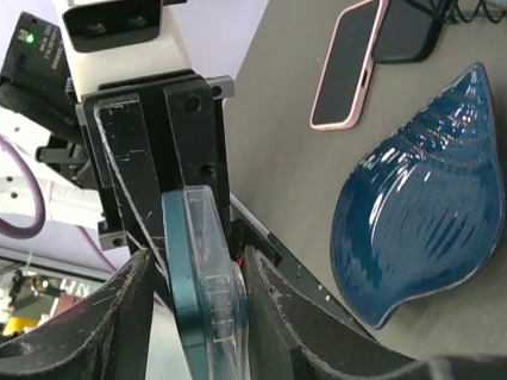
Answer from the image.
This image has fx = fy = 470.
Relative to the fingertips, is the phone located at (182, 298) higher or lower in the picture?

lower

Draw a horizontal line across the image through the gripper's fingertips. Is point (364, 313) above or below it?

below

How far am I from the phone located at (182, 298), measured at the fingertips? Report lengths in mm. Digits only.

16

